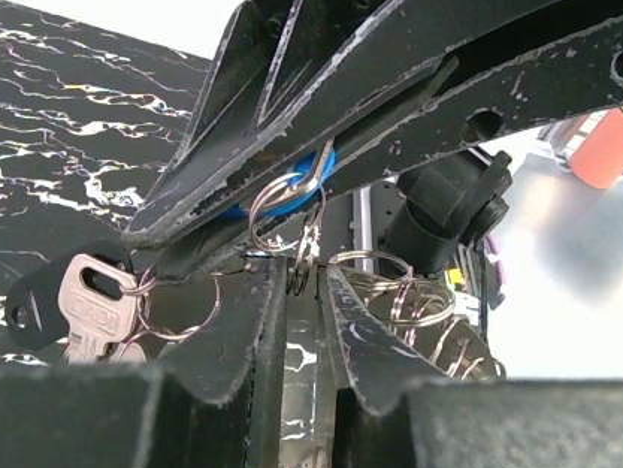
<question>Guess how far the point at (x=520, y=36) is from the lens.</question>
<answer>4.7 inches.</answer>
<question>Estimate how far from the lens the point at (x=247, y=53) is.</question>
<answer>6.2 inches.</answer>
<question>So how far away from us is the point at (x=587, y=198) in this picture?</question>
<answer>29.6 inches.</answer>
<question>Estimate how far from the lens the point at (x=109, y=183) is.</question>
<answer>20.3 inches.</answer>
